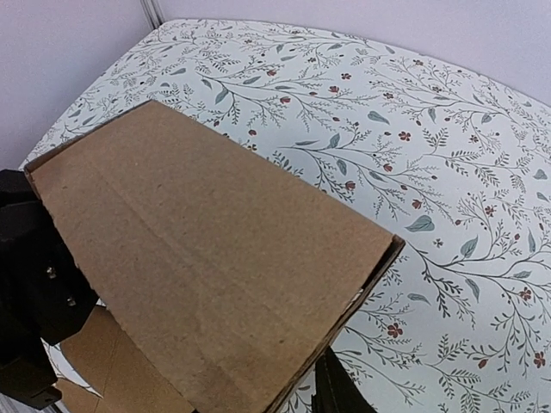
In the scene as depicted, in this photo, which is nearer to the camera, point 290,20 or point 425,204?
point 425,204

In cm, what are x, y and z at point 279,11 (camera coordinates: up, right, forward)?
(39.3, 0.6, 50.9)

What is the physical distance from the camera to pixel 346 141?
350mm

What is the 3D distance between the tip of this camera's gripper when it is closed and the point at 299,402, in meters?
0.170

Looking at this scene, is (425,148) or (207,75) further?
(207,75)

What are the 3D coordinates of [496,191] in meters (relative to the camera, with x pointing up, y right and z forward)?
(0.016, 0.271, 0.292)

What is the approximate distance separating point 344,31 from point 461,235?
43.1cm

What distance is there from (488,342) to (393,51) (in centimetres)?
47.0

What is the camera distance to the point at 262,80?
0.428 metres

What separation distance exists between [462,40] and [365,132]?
11.23 inches

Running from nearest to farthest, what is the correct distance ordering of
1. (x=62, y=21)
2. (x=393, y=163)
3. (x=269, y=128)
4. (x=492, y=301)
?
1. (x=492, y=301)
2. (x=393, y=163)
3. (x=269, y=128)
4. (x=62, y=21)

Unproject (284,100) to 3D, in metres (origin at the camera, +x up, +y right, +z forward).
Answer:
(0.148, 0.011, 0.399)

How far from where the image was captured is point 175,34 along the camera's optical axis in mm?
562

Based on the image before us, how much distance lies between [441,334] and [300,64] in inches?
16.84

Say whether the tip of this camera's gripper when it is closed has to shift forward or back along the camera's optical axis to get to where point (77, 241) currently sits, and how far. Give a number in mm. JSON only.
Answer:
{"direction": "back", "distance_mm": 28}

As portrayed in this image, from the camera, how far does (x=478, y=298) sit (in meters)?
0.237

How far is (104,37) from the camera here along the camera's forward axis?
0.526m

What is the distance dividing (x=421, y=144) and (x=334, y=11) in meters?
0.319

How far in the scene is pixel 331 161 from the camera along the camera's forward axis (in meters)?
0.337

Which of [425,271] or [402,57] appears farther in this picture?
[402,57]

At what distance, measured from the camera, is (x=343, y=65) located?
431 millimetres

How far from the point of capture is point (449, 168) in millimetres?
315

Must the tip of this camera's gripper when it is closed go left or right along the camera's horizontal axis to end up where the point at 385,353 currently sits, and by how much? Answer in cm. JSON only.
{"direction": "right", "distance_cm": 9.6}

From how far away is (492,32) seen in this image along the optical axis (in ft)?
1.109

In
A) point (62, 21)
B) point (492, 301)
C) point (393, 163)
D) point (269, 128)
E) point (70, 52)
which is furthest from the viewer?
point (70, 52)

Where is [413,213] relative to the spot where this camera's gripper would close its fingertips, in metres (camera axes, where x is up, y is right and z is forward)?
(0.043, 0.146, 0.199)

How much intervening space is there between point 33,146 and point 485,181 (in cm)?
78.6
